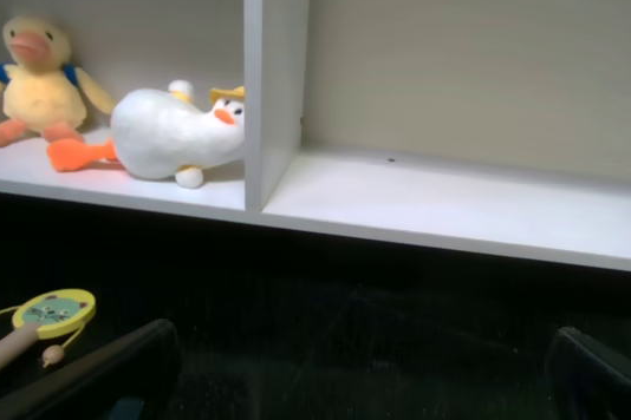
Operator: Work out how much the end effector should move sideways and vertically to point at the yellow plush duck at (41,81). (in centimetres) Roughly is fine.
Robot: 32 to the left / 1 up
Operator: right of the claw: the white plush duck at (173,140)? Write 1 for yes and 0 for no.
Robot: 0
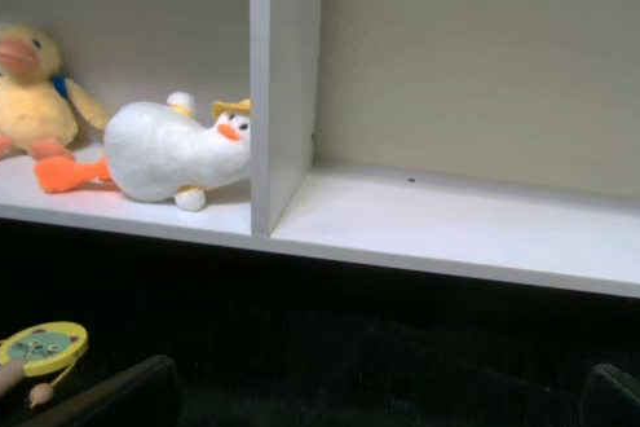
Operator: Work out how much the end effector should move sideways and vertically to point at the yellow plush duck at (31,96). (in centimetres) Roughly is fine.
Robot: 32 to the left / 1 up
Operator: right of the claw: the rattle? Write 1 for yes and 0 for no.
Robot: 0
